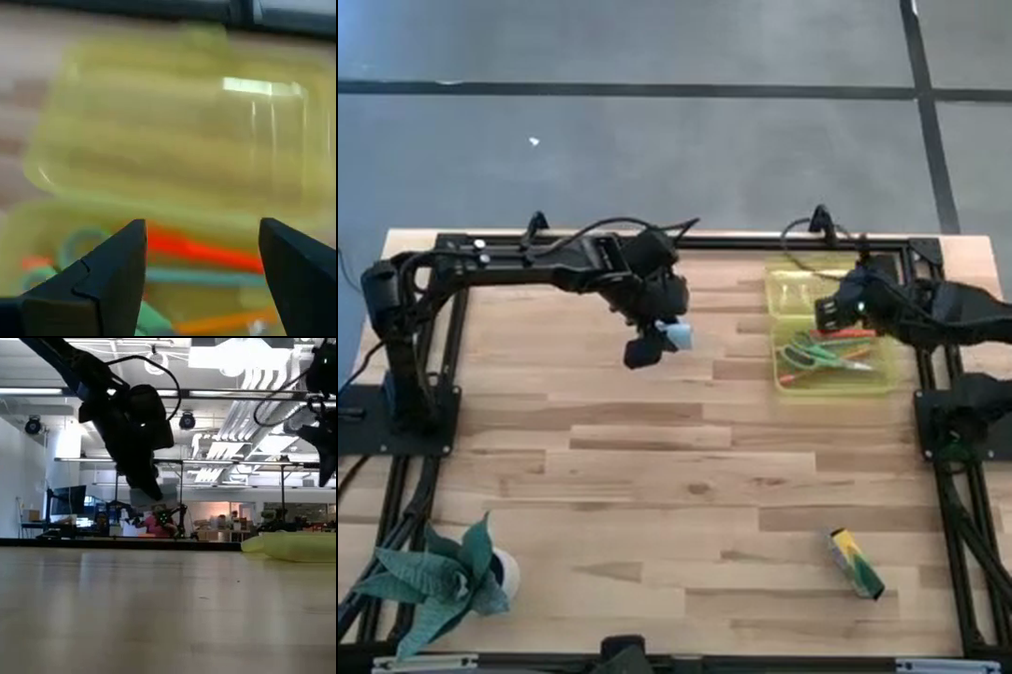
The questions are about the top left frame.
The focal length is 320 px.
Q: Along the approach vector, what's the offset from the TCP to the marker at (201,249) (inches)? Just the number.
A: 4.0
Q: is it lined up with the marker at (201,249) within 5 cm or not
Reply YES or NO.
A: NO
